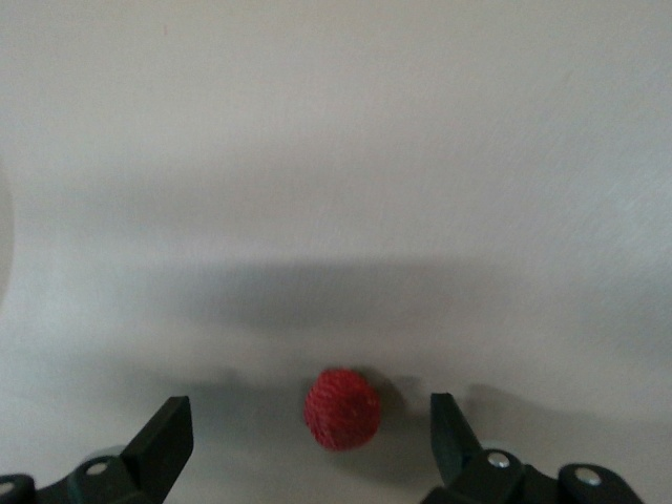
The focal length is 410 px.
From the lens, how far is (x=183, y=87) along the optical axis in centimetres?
21.5

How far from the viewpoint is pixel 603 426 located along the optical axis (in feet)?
0.474

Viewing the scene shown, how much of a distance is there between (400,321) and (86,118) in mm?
219

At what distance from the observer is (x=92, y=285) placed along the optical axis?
235mm

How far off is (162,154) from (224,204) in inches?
1.95

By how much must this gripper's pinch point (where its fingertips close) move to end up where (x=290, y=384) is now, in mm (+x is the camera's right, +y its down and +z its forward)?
(-12, 2, 27)

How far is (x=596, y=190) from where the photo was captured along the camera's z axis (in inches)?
5.73

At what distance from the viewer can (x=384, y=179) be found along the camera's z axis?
17.5 cm

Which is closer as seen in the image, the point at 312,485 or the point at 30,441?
the point at 312,485

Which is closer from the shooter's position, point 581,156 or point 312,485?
point 581,156

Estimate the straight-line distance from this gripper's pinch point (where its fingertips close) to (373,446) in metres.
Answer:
0.038

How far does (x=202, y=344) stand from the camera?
21.0 cm

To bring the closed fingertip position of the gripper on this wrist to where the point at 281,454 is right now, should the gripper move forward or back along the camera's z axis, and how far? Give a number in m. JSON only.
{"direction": "forward", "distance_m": 0.029}

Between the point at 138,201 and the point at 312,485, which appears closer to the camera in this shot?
the point at 312,485

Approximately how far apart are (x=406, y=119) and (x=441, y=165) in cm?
2.5

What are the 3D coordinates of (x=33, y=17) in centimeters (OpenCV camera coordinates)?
(-19.4, -15.0, 25.6)

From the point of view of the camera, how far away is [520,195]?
0.155 metres

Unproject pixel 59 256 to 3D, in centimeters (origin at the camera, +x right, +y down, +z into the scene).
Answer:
(-17.0, 0.2, 24.5)

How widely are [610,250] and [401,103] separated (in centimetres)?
9.9

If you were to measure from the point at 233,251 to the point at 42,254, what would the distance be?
14.0 centimetres

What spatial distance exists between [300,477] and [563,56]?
0.687ft

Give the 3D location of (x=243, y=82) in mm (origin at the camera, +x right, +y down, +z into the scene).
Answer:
(-48, -86, 203)

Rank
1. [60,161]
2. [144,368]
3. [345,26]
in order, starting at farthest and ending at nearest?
1. [60,161]
2. [144,368]
3. [345,26]

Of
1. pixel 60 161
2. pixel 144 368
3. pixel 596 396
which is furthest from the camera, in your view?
pixel 60 161

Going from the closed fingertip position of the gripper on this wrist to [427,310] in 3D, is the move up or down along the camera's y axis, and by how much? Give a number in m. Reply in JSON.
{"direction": "up", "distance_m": 0.036}

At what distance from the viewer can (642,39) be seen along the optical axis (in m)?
0.141

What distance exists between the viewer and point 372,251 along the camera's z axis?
177 mm
